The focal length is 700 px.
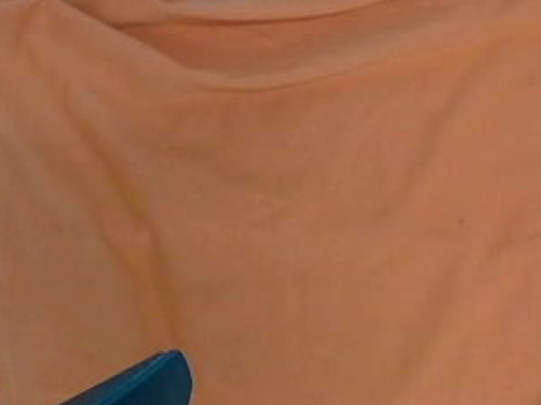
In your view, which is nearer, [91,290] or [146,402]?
[146,402]

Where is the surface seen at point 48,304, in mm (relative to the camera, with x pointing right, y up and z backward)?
(-101, -48, -342)

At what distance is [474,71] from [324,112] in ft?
0.25

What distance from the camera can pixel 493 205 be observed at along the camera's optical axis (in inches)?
13.28

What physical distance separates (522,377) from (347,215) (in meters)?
0.12

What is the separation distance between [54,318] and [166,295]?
0.172 feet

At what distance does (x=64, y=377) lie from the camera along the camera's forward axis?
0.34 m

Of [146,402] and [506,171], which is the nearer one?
[146,402]

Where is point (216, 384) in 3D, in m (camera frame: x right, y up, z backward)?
(-0.026, -0.088, -0.338)

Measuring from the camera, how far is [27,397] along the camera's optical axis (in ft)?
1.12

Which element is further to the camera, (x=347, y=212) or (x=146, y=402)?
(x=347, y=212)

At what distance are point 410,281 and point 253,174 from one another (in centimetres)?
9.1

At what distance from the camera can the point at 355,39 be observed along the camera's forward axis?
1.104ft

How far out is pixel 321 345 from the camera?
1.105 feet

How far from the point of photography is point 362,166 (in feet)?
1.12

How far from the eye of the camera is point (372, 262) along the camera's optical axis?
1.109 ft

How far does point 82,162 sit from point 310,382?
14.8 cm

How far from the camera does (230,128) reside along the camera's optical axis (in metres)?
0.34

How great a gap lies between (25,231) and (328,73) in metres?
0.16

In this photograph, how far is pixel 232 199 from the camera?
339 millimetres

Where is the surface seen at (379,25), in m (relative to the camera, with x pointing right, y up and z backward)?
(0.053, 0.083, -0.338)
